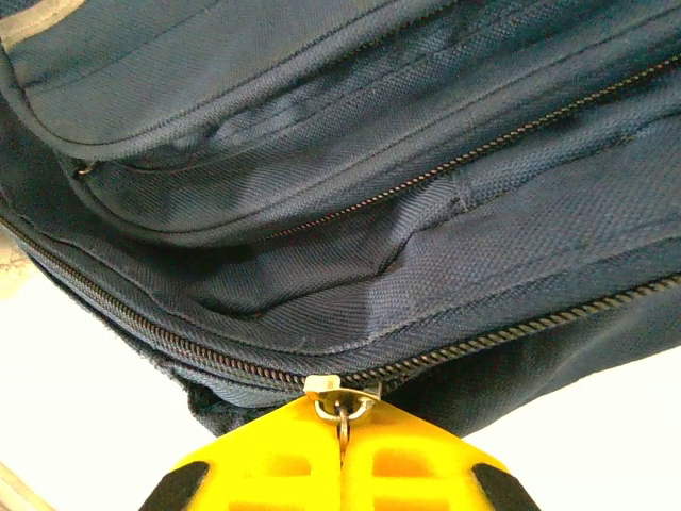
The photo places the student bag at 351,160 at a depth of 98 millimeters.
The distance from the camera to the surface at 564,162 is 84 millimeters.
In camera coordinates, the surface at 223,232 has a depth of 117 millimeters.
